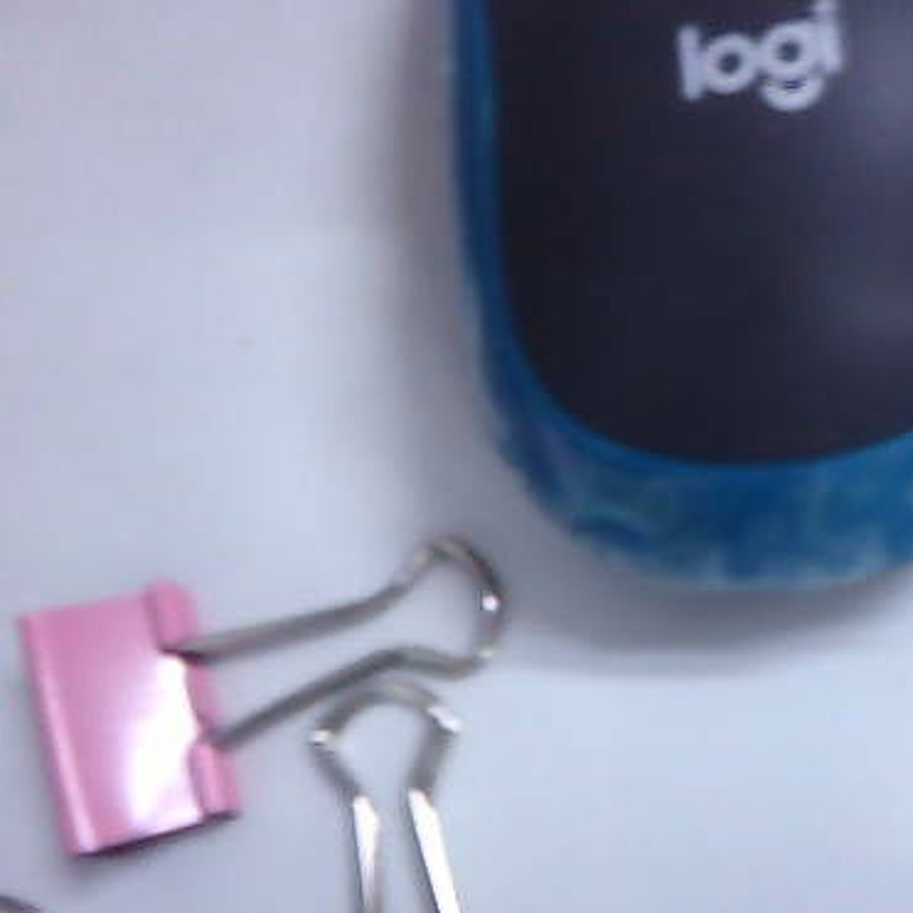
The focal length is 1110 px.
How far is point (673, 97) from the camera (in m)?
0.079
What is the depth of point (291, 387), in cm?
12.3
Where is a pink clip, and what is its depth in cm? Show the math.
Position in the image: (126, 712)
Edges: (99, 601), (156, 836)
Apparent span = sqrt((156 - 99)^2 + (836 - 601)^2) = 242 px
Real span: about 2.5 cm
Depth = focal length * real span / apparent span = 1110 * 2.5 / 242 = 11.5 cm
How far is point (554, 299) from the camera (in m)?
0.087
